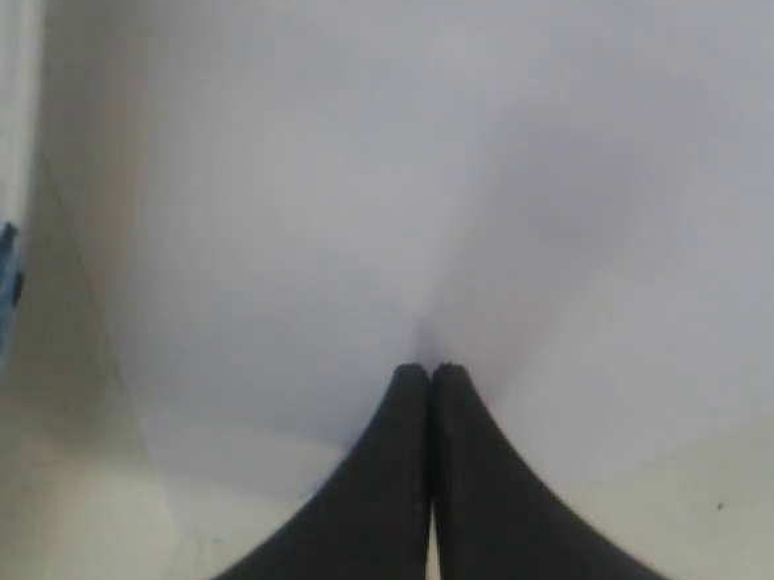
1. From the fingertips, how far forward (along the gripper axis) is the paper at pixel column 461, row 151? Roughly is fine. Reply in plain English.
20 millimetres along the approach axis.
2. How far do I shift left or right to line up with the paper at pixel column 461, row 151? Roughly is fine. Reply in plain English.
6 millimetres to the right or so.
